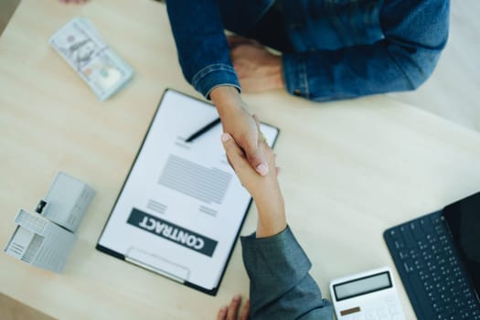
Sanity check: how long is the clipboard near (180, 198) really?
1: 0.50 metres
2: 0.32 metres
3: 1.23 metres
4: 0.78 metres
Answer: 2: 0.32 metres
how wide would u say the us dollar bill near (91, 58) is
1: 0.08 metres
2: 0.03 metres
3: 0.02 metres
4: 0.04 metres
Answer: 1: 0.08 metres
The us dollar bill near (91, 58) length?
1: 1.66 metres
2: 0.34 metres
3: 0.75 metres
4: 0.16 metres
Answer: 4: 0.16 metres
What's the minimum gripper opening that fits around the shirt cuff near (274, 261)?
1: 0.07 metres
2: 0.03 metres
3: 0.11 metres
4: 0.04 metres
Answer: 3: 0.11 metres
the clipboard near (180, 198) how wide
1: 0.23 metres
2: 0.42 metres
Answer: 1: 0.23 metres
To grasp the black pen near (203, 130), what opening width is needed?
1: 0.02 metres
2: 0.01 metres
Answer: 2: 0.01 metres
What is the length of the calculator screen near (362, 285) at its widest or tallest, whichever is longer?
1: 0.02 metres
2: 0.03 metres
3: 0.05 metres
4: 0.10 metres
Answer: 4: 0.10 metres
